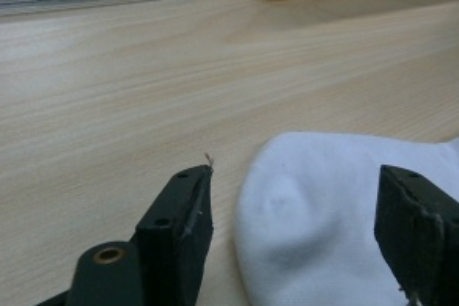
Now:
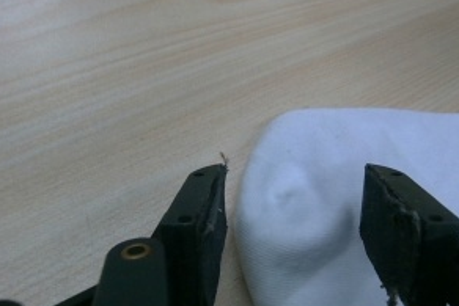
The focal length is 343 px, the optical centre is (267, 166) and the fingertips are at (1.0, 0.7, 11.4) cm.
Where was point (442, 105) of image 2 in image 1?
[420, 137]
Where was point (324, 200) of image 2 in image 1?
[313, 206]
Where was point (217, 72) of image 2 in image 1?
[223, 100]
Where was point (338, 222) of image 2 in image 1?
[326, 225]
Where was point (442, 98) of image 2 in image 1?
[420, 131]
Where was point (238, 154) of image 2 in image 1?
[238, 168]
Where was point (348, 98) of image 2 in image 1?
[336, 127]
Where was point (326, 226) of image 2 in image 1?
[315, 228]
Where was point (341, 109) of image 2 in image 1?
[331, 133]
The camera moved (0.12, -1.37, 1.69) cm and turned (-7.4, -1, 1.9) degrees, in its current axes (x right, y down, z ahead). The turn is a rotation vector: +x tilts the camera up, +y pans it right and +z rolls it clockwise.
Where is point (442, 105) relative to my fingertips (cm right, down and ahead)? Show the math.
In image 1: (420, 137)
Lens distortion: small
With the camera's turn undone = (420, 137) rotated by (7.4, 1, -1.9) degrees = (429, 86)
Shift in y = 86 - 105 = -19 px
Pixels from centre = 86 - 166 = -80 px
Depth = (focal length × move down - pixels from centre × move ahead) / shift = (343 × (-1.37) - (-80) × 1.69) / (-19) = (-469.91 - (-135.2)) / (-19) = -334.71 / (-19) = 17.6 cm
Right of the camera = (x - centre x) × depth / focal length = (442 - 267) × 17.6 / 343 = 9.0 cm
Down from the camera = (y - centre y) × depth / focal length = (105 - 166) × 17.6 / 343 = -3.1 cm
Offset = (right, down, depth) - fingertips = (9.0, -3.1, 17.6) - (1.0, 0.7, 11.4) = (8.0, -3.8, 6.2) cm
Between the fingers? no
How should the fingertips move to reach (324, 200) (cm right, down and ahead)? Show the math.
In image 1: (313, 206)
Lens distortion: small
With the camera's turn undone = (313, 206) rotated by (7.4, 1, -1.9) degrees = (319, 160)
Shift in y = 160 - 200 = -40 px
Pixels from centre = 160 - 166 = -6 px
Depth = (focal length × move down - pixels from centre × move ahead) / shift = (343 × (-1.37) - (-6) × 1.69) / (-40) = (-469.91 - (-10.14)) / (-40) = -459.77 / (-40) = 11.5 cm
Right of the camera = (x - centre x) × depth / focal length = (324 - 267) × 11.5 / 343 = 1.9 cm
Down from the camera = (y - centre y) × depth / focal length = (200 - 166) × 11.5 / 343 = 1.1 cm
Offset = (right, down, depth) - fingertips = (1.9, 1.1, 11.5) - (1.0, 0.7, 11.4) = (0.9, 0.4, 0.1) cm
Between the fingers? yes
